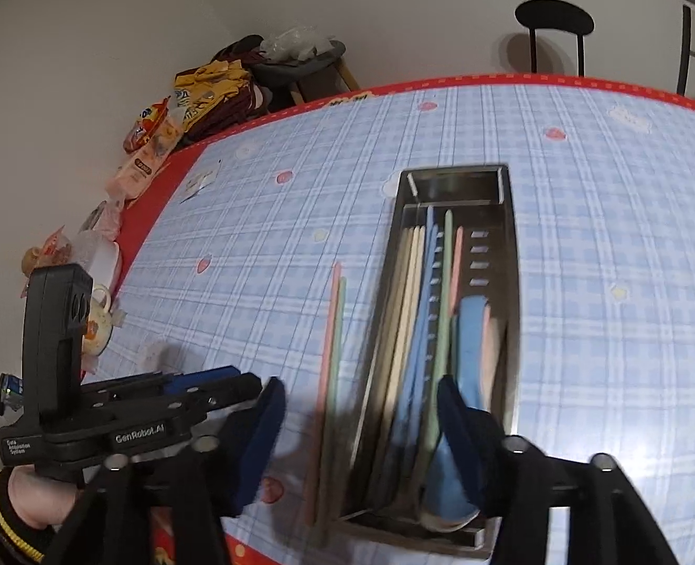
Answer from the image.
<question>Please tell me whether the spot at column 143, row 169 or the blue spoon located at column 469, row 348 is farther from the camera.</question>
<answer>the spot at column 143, row 169</answer>
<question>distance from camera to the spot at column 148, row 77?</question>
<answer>approx. 75.6 centimeters</answer>
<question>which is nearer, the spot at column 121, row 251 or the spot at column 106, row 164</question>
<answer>the spot at column 121, row 251</answer>
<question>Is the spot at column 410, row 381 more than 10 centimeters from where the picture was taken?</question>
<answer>yes</answer>
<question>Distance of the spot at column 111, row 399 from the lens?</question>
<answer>approx. 16.6 centimeters</answer>
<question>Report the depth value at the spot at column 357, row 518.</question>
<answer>approx. 16.1 centimeters</answer>
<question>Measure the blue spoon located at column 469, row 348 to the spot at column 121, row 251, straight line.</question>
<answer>approx. 68.9 centimeters</answer>
